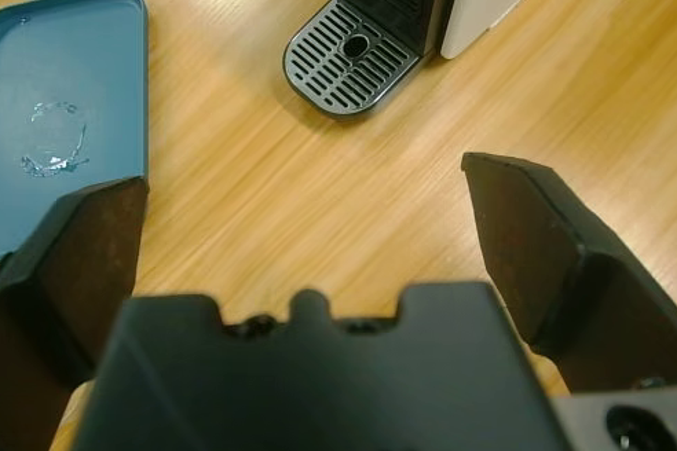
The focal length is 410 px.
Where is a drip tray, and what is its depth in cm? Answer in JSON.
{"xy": [343, 62], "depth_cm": 29.5}
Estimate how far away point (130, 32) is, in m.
0.361
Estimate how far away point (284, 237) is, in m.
0.300
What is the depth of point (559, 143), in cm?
28.5
